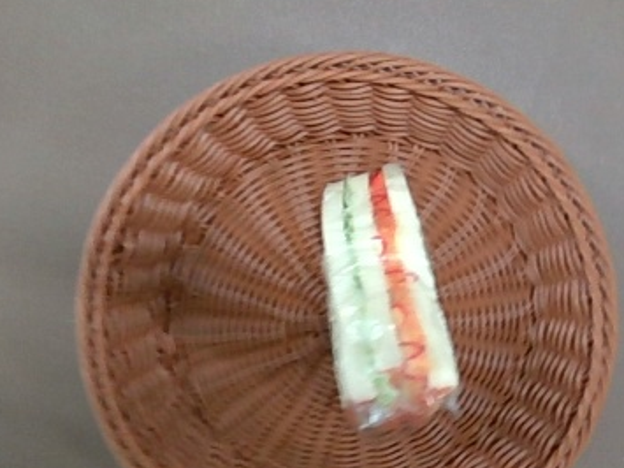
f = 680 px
What's the depth to the surface at (575, 117)? Roughly is fine.
Answer: That's 16 inches.
Is the sandwich near (389, 298) more distant from the camera than 30 inches? Reply YES or NO.
Answer: NO.
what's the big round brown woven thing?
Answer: a basket
How far is the surface at (468, 41) from me, looking through this camera? Roughly is fine.
Answer: It's 16 inches away.
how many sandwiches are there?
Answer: one
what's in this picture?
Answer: A plastic-wrapped sandwich with red and green filling lies in a round brown woven basket on a grey surface.
What distance is the surface at (521, 326) from the camera at? Roughly is fine.
Answer: Around 16 inches.
